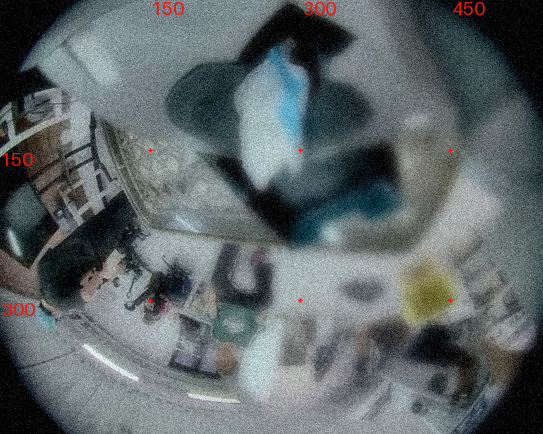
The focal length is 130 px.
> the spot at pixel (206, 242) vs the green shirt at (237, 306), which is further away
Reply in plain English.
Between the spot at pixel (206, 242) and the green shirt at (237, 306), the one lying at greater depth is the spot at pixel (206, 242).
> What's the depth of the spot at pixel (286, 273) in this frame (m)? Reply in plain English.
The distance between the lens and the spot at pixel (286, 273) is 1.52 m.
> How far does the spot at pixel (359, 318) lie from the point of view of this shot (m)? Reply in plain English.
Along the camera's viewing axis, the spot at pixel (359, 318) is 2.37 m out.
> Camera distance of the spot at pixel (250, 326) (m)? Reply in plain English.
The camera sees the spot at pixel (250, 326) at a depth of 1.10 m.
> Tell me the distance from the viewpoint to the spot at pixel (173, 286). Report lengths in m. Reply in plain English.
Looking through the camera, the spot at pixel (173, 286) is about 1.78 m away.
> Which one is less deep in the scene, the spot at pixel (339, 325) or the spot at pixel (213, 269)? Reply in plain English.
Out of the spot at pixel (339, 325) and the spot at pixel (213, 269), closest to the camera is the spot at pixel (213, 269).
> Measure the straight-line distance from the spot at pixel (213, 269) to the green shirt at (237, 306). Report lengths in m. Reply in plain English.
Going straight from the spot at pixel (213, 269) to the green shirt at (237, 306) covers 1.01 m.
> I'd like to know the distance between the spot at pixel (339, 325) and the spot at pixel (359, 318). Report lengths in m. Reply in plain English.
The estimated distance from the spot at pixel (359, 318) to the spot at pixel (339, 325) is 0.55 m.
